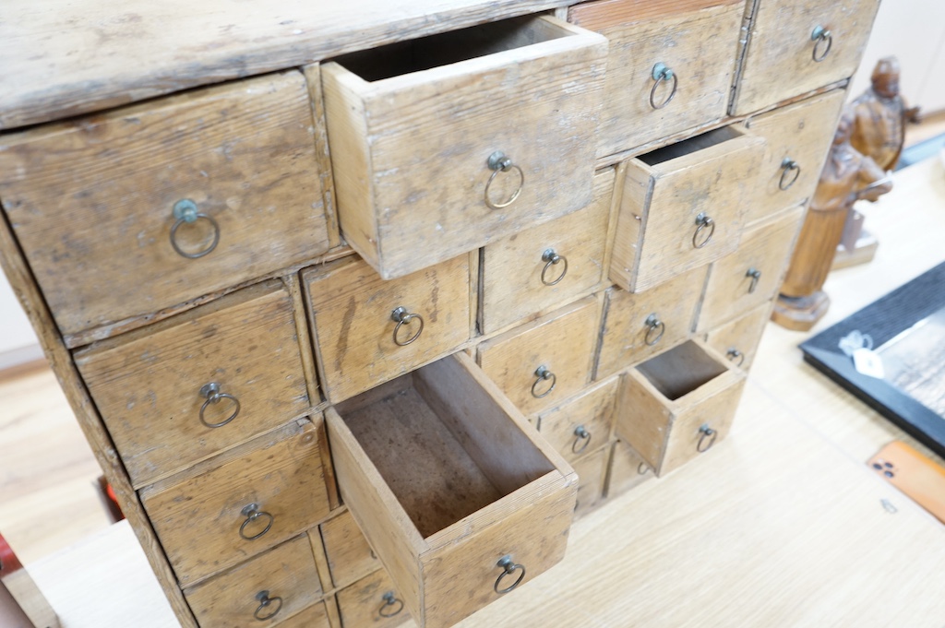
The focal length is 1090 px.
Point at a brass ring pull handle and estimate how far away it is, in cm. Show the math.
Position in the image: (498, 167)
Edge pixels: (500, 150), (504, 207)
Apparent size = √((504 - 500)² + (207 - 150)²) = 57 px
Actual size ≈ 3.1 cm
Distance = focal length × actual size / apparent size = 1090 × 3.1 / 57 = 59.3 cm
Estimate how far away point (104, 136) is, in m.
0.530
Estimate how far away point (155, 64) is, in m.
0.538
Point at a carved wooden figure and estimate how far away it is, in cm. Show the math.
Position in the image: (826, 229)
Edge pixels: (790, 328), (853, 117)
Apparent size = √((853 - 790)² + (328 - 117)²) = 220 px
Actual size ≈ 23.7 cm
Distance = focal length × actual size / apparent size = 1090 × 23.7 / 220 = 117.4 cm
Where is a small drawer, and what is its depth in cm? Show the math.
Position in the image: (461, 138)
Edge pixels: (340, 200), (603, 65)
Apparent size = √((603 - 340)² + (200 - 65)²) = 296 px
Actual size ≈ 16.1 cm
Distance = focal length × actual size / apparent size = 1090 × 16.1 / 296 = 59.3 cm
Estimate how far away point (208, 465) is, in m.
0.666
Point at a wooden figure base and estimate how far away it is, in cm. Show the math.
Position in the image: (799, 311)
Edge pixels: (771, 317), (829, 304)
Apparent size = √((829 - 771)² + (317 - 304)²) = 59 px
Actual size ≈ 6.6 cm
Distance = focal length × actual size / apparent size = 1090 × 6.6 / 59 = 121.9 cm
